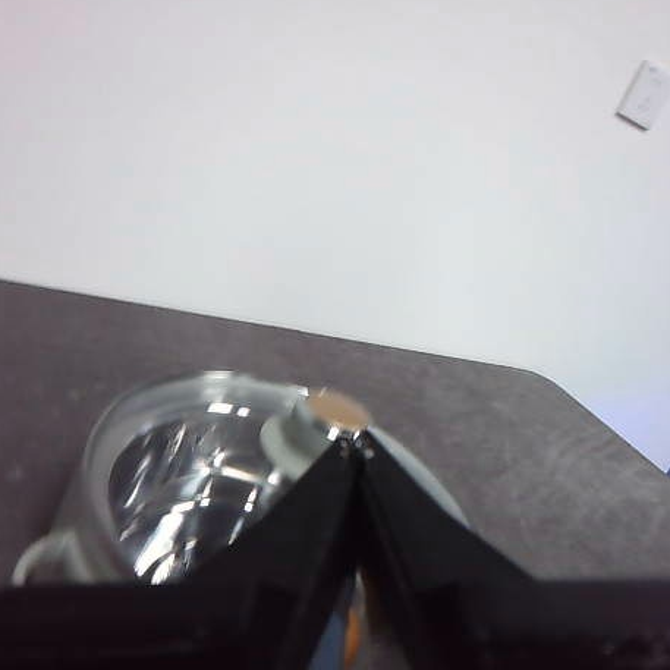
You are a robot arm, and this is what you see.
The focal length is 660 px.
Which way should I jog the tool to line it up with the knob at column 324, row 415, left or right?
left

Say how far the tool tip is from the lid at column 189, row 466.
approximately 12.7 inches

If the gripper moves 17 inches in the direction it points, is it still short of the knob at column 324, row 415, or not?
no

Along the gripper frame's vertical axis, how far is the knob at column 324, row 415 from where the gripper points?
4.2 inches down

